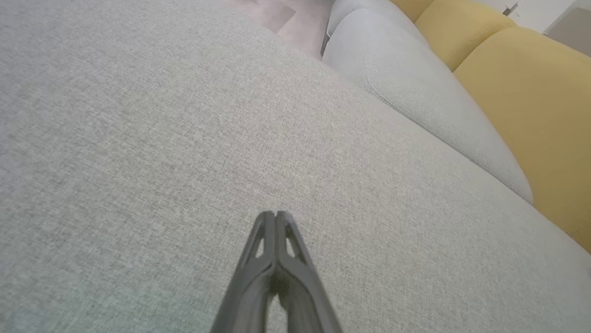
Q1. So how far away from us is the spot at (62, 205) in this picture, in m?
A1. 0.11 m

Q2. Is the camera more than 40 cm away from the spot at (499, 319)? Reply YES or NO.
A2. NO

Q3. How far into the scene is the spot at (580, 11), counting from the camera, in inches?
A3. 57 in

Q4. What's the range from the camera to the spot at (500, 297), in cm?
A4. 22 cm

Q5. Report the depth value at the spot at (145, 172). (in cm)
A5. 14 cm

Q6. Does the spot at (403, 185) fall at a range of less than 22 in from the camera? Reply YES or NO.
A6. YES

